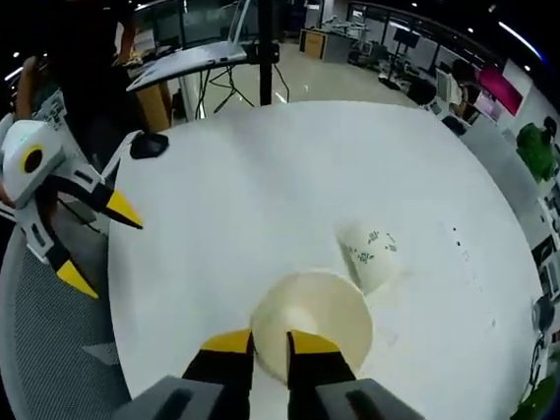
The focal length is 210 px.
Would you say point (114, 325) lies more than 0.073 metres from where the camera is? Return JSON. -> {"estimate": true}
Give the depth of point (348, 264) relative to the camera. Answer in m. Return JSON. -> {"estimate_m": 0.260}
Range to point (251, 158), in m? Return JSON. -> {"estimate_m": 0.364}
How much extra depth does point (407, 214) have over point (137, 362), in m? Return JSON. -> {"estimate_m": 0.167}
